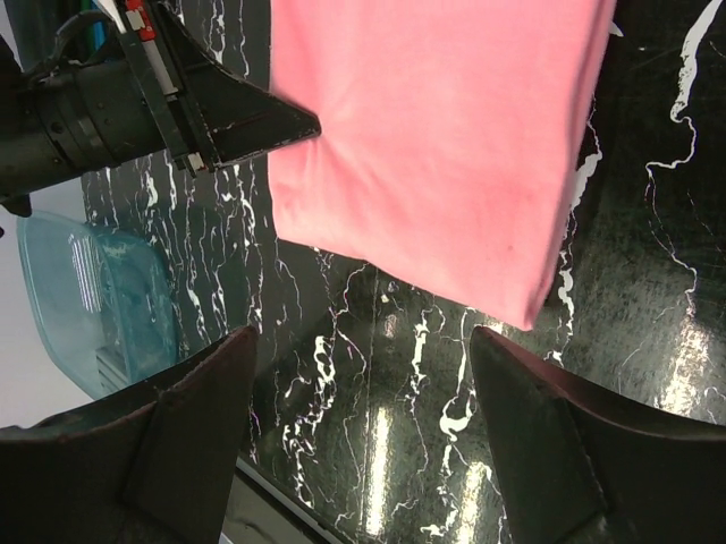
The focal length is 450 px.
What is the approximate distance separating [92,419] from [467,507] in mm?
311

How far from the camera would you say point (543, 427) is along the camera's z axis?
0.293 feet

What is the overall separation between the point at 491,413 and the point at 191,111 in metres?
0.241

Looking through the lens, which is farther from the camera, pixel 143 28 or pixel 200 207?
pixel 200 207

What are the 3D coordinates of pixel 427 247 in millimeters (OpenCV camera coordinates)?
(35, -17, 263)

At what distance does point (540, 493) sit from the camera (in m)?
0.091

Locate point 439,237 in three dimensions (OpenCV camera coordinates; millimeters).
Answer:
(41, -23, 256)

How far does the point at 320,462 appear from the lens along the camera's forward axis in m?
0.428

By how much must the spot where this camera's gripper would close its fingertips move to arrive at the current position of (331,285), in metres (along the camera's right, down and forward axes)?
(-0.027, -0.013, 0.214)

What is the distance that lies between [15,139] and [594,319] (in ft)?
1.081

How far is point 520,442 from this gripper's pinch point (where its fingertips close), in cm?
6.2

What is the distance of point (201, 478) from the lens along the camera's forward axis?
0.326 ft

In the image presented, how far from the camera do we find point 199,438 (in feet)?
0.322

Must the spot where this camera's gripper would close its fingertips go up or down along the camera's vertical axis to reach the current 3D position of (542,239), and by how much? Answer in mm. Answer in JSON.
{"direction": "up", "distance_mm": 38}

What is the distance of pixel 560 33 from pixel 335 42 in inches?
5.53

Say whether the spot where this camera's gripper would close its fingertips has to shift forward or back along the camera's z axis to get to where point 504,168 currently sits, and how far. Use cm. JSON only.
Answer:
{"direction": "forward", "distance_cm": 7.6}

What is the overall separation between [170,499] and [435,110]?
221 mm

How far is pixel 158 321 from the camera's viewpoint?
1.943ft

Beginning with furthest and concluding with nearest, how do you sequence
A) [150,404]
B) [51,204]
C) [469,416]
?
[51,204] > [469,416] > [150,404]

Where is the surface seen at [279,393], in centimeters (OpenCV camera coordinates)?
(-8.9, 11.8, 44.9)

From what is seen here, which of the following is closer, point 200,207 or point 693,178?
point 693,178

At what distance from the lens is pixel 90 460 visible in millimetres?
60

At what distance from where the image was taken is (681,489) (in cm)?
5.4

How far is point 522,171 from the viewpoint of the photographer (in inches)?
8.62

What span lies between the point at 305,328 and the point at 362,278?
0.090 meters

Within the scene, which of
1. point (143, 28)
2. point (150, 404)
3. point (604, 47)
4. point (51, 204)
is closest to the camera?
point (150, 404)
